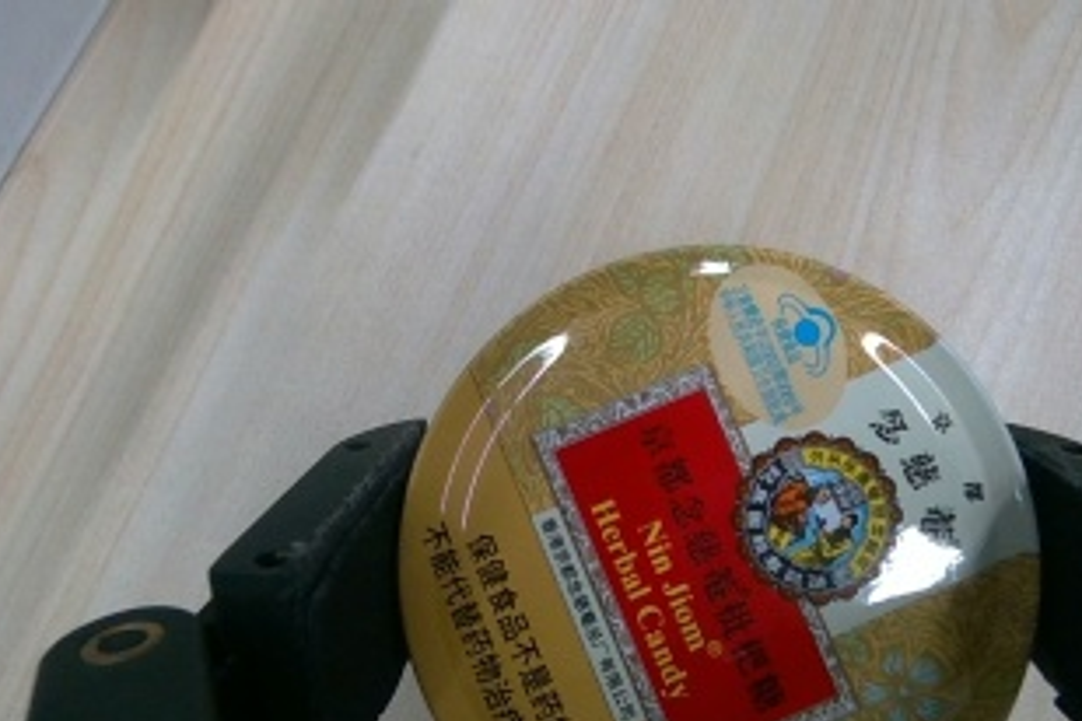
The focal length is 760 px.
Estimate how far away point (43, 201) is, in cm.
14.3
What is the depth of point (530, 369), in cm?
7.9
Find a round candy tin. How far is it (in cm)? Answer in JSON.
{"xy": [723, 565], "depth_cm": 7.7}
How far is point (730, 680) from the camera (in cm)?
7.6
